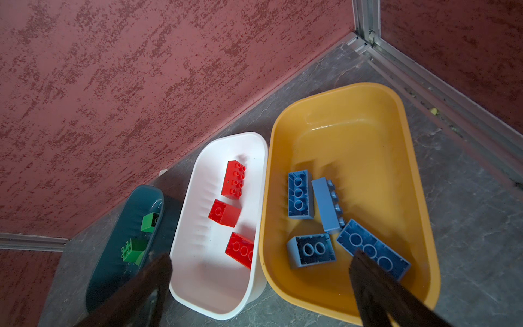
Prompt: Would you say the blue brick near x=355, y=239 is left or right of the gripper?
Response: Right

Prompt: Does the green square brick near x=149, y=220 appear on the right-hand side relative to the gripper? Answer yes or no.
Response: No

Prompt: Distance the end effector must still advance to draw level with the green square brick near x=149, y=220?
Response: 10.0 inches

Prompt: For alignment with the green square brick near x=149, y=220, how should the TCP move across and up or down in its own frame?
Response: Left 9.5 inches and down 8.5 inches

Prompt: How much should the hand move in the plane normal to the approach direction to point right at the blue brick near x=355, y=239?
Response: Right 4.5 inches and down 3.5 inches

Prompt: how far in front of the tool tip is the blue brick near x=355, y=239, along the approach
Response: 3.5 inches

